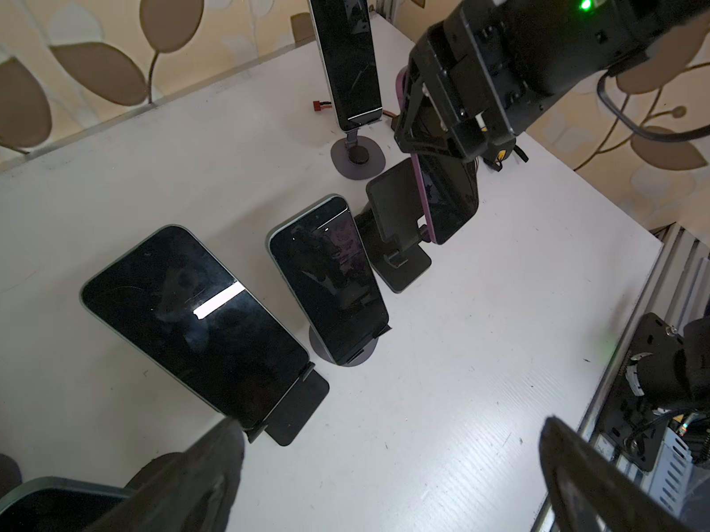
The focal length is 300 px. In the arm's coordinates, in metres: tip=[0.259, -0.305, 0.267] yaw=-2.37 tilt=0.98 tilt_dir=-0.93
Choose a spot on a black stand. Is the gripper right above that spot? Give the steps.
Black stand: at (394, 214)
Spot straight below the gripper: (346, 439)
Offset right in the picture: about 0.033 m
Offset up in the picture: about 0.202 m
Picture right, in the arm's axes = (cos(yaw), sin(yaw)) = (cos(-2.37), sin(-2.37)) = (-0.717, -0.697)
Picture up, in the arm's axes = (-sin(yaw), cos(yaw)) = (0.697, -0.717)
Move = offset right * picture right + offset up * picture up = 0.033 * (-0.717, -0.697) + 0.202 * (0.697, -0.717) = (0.117, -0.168) m
New position = tip + move = (0.259, -0.305) + (0.117, -0.168) = (0.376, -0.473) m
Length of the move = sqrt(0.117^2 + (-0.168)^2) = 0.205 m
Lined up (within 0.02 m)? 0.205 >= 0.02, so no
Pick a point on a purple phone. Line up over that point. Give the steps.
Purple phone: at (449, 203)
Spot straight below the gripper: (346, 439)
Offset right in the picture: about 0.077 m
Offset up in the picture: about 0.183 m
Picture right, in the arm's axes = (cos(yaw), sin(yaw)) = (cos(-2.37), sin(-2.37)) = (-0.717, -0.697)
Picture up, in the arm's axes = (-sin(yaw), cos(yaw)) = (0.697, -0.717)
Move = offset right * picture right + offset up * picture up = 0.077 * (-0.717, -0.697) + 0.183 * (0.697, -0.717) = (0.072, -0.185) m
New position = tip + move = (0.259, -0.305) + (0.072, -0.185) = (0.331, -0.490) m
Length of the move = sqrt(0.072^2 + (-0.185)^2) = 0.199 m
Lined up before moving (within 0.02 m)? 0.199 >= 0.02, so no
